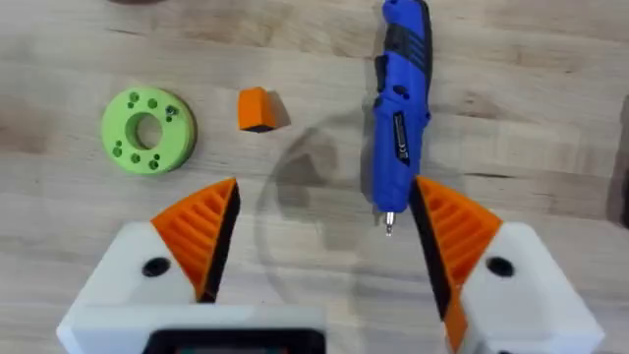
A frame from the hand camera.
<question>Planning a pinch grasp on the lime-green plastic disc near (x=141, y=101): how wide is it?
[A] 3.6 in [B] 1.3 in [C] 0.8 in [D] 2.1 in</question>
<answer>A</answer>
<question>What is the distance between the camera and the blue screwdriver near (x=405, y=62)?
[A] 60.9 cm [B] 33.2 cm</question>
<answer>B</answer>
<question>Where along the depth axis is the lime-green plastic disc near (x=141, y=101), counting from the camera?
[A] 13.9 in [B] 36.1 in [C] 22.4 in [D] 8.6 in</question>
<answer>A</answer>
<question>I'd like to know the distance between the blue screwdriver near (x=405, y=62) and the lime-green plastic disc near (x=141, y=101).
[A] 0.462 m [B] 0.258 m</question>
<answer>B</answer>
